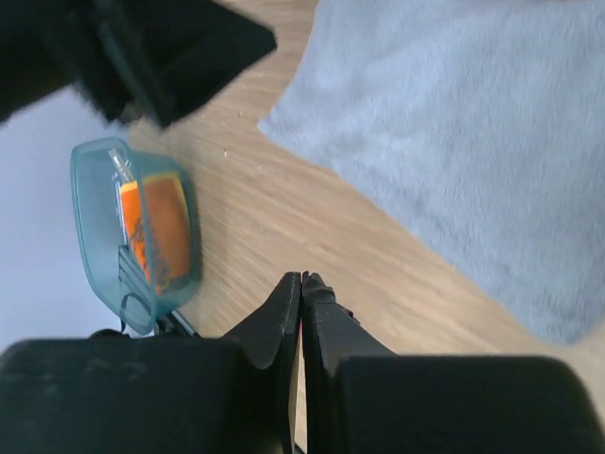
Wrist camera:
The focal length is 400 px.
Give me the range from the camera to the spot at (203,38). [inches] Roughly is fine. roughly 7 inches
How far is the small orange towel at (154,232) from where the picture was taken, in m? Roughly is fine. roughly 0.49 metres
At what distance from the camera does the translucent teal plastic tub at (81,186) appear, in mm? roughly 691 millimetres
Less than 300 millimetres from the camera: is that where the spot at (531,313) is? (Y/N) Y
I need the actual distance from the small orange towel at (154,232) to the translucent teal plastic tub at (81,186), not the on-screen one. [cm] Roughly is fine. roughly 29 centimetres
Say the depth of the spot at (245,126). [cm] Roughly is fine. roughly 40 centimetres
